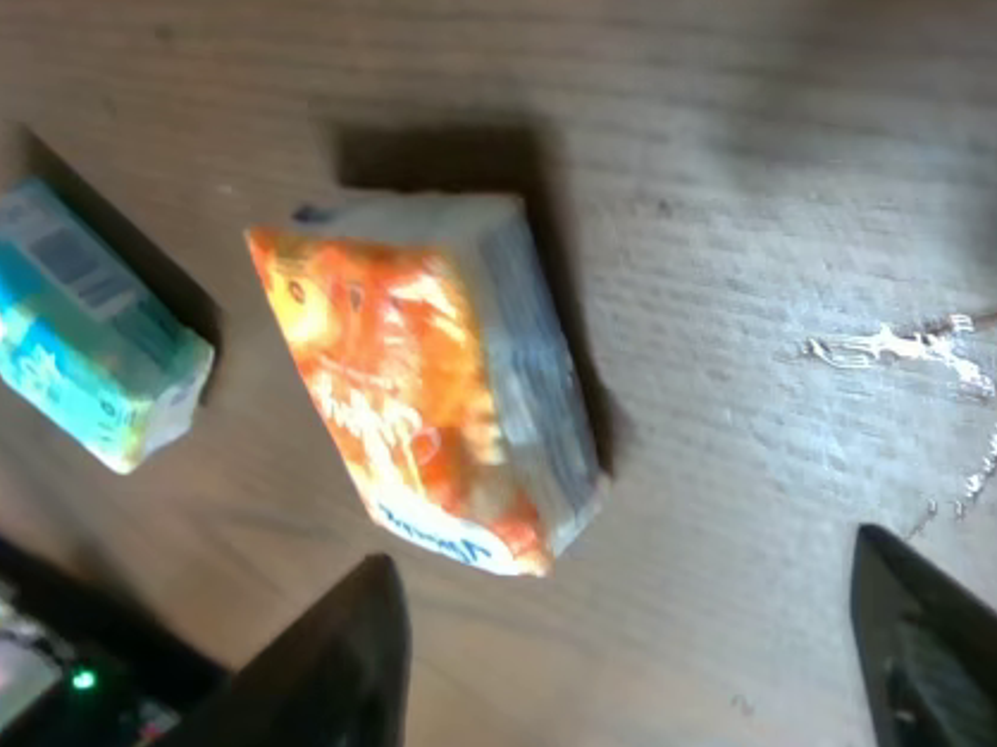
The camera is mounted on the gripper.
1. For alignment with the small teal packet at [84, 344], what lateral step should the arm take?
Probably 13.8 centimeters to the left.
